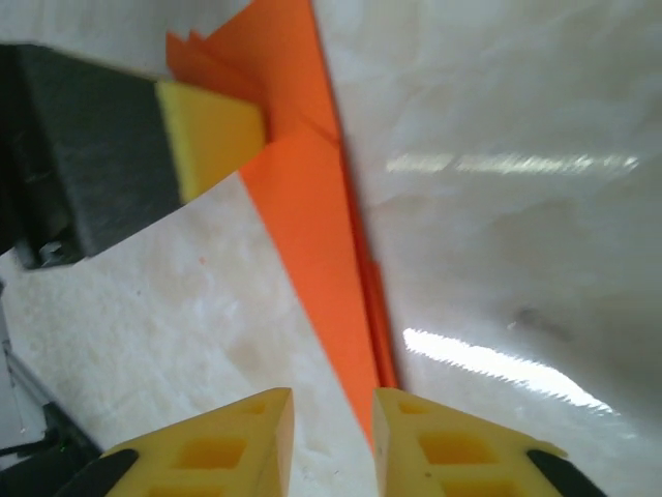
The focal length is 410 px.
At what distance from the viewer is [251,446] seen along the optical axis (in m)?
0.07

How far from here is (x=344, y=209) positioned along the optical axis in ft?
0.44

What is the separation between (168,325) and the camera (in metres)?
0.24

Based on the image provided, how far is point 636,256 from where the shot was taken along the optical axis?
8.7cm

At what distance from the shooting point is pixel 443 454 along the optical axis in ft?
0.23

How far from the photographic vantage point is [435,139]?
11.2 centimetres

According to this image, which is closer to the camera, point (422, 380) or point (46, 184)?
point (46, 184)

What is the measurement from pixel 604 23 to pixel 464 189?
0.04 m

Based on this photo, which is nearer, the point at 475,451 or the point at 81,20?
the point at 475,451

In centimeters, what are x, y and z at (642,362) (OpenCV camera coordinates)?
(7.0, 2.5, 9.0)

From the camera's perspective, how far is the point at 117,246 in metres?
0.26

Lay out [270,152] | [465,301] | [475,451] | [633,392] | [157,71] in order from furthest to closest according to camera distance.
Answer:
[157,71] → [270,152] → [465,301] → [633,392] → [475,451]

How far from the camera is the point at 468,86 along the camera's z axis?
10.3cm

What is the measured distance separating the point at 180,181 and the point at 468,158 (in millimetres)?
81

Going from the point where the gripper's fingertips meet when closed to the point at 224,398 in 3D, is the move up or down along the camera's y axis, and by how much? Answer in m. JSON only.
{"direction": "down", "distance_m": 0.040}

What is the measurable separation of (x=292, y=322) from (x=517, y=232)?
0.10m

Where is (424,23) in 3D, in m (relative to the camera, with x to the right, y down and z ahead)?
(0.025, -0.061, 0.108)

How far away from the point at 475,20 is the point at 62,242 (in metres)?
0.13

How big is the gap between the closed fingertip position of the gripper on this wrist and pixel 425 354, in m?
0.04

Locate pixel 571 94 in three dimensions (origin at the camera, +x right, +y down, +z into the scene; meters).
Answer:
(0.053, -0.035, 0.090)

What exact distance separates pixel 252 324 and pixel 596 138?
0.473ft

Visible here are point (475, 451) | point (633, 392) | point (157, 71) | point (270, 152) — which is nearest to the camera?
point (475, 451)

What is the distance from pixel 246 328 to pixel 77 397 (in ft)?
1.03

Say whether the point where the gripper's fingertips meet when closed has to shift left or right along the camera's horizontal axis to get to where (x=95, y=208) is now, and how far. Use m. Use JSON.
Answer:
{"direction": "left", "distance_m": 0.065}

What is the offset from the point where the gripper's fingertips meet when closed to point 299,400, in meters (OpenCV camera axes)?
(-0.014, 0.027, 0.078)

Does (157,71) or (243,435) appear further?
(157,71)

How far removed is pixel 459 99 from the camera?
10.5 centimetres
